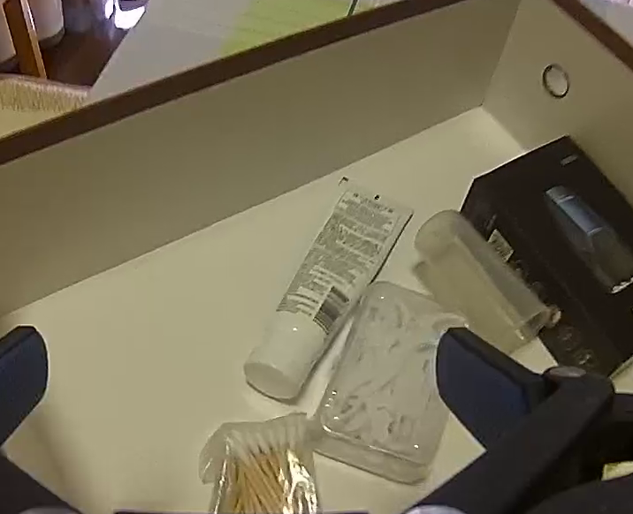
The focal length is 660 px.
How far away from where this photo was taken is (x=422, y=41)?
1.101ft

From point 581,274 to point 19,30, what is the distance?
126.7cm

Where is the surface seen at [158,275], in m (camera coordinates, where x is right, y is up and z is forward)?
(-0.082, -0.011, 0.339)

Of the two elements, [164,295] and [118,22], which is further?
[118,22]

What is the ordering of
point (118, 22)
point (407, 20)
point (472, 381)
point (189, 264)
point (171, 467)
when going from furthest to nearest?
point (118, 22) → point (189, 264) → point (407, 20) → point (171, 467) → point (472, 381)

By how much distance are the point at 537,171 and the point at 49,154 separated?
0.253 m

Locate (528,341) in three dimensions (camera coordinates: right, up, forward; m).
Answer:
(0.113, -0.047, 0.338)

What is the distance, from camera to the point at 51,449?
0.923 feet

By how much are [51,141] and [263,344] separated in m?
0.131

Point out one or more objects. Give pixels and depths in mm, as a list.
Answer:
- cotton swabs (262, 468): 271 mm

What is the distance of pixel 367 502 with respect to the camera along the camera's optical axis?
0.952 feet

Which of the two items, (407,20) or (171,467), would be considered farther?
(407,20)

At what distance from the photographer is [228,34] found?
454 mm

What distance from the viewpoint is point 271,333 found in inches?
11.99

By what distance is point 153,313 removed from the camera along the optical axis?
32.7 cm

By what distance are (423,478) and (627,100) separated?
224 mm

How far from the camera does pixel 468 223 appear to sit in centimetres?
33.2

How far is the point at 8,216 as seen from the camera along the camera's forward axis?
0.260 metres
